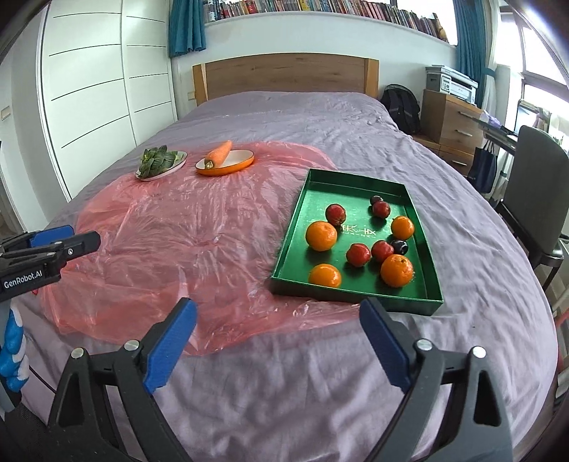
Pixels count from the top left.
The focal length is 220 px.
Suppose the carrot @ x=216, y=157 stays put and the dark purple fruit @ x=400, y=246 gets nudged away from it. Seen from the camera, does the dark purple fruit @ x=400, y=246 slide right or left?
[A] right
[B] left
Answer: A
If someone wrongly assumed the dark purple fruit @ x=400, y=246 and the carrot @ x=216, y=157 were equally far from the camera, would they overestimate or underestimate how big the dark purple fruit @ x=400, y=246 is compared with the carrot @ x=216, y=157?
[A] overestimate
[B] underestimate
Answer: A
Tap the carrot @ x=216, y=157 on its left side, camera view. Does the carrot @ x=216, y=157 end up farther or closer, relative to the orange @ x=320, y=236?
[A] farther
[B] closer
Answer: B
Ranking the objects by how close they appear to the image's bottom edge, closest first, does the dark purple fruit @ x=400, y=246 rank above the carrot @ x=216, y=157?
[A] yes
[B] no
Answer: A
